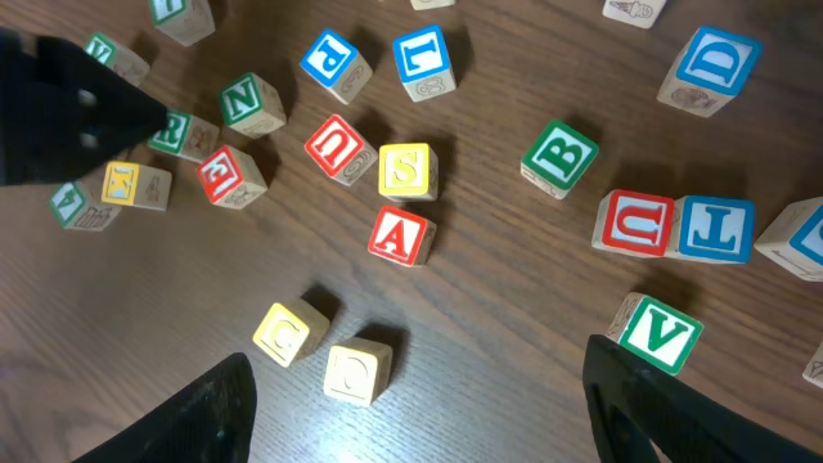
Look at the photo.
1. On the screen, to get to the green-lettered block at pixel (561, 154), which vertical direction does the yellow block at pixel (358, 367) need to take?
A: down
B: up
B
2. Relative to the gripper, is the green-lettered block at pixel (561, 154) positioned on the left or the right in this image?
A: right
B: left
A
3. Select right or left: which side of the yellow block at pixel (358, 367) is the gripper on in the image?
A: right
B: left
A
